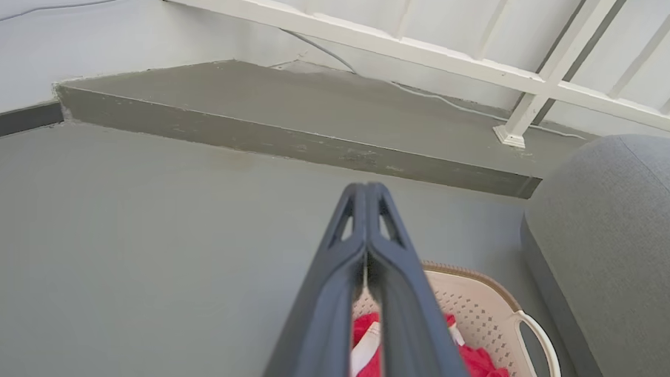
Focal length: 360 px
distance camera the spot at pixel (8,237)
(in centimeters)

52.4 centimeters

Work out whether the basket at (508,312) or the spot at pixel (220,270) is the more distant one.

the spot at pixel (220,270)

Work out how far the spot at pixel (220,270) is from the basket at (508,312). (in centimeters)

42.3 centimeters

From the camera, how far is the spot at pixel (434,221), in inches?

30.3 inches

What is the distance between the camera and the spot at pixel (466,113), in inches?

40.4 inches

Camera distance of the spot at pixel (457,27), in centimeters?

97.5 centimeters

